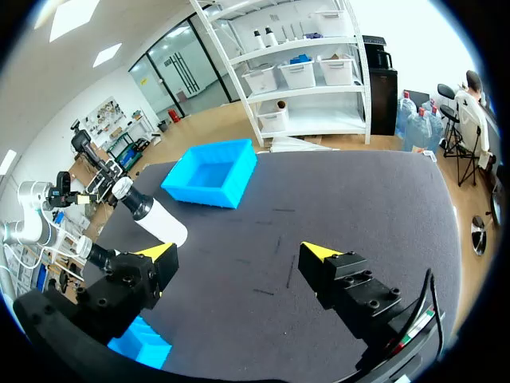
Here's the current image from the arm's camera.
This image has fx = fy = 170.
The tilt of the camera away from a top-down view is 44 deg.
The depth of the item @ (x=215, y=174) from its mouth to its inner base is 68 mm.
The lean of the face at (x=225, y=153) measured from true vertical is 6 deg.
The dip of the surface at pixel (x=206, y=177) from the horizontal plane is 2 deg.
